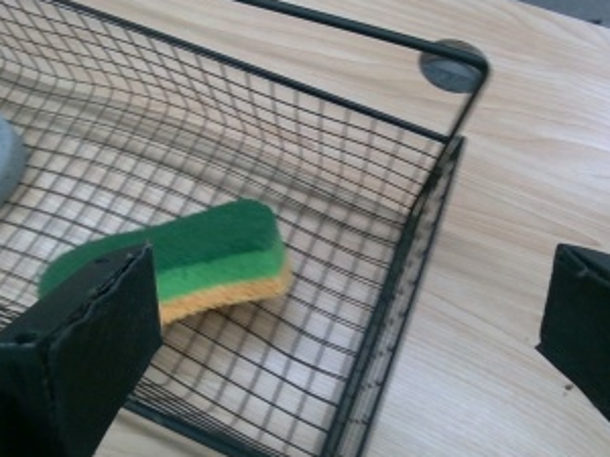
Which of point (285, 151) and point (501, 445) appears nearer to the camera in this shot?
point (501, 445)

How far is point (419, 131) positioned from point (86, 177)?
0.629ft

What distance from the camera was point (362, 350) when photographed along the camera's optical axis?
8.64 inches

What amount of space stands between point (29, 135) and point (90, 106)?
0.130 ft

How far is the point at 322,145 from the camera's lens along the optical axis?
27.2cm

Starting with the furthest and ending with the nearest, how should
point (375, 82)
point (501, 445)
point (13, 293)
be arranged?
point (375, 82), point (13, 293), point (501, 445)

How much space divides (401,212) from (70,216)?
187mm

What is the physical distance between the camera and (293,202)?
0.26 m

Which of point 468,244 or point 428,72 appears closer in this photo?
point 468,244

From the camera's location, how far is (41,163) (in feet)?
0.87

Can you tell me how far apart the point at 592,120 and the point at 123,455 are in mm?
334

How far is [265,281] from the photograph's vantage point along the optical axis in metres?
0.17

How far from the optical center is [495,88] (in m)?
0.30

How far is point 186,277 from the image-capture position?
173 millimetres

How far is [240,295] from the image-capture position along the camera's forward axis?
177mm

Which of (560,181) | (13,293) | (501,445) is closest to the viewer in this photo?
(501,445)

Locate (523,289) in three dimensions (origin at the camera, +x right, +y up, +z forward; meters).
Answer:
(0.118, -0.033, 0.236)

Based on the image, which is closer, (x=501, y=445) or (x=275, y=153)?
(x=501, y=445)

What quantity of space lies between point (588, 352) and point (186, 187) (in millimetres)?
223

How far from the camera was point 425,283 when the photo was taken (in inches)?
9.31

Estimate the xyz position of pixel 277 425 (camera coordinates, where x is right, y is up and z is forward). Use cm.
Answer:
(-1.3, -9.2, 20.5)

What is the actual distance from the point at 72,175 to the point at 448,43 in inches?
10.43

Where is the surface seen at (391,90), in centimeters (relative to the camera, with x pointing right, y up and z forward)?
(5.8, 9.2, 29.4)
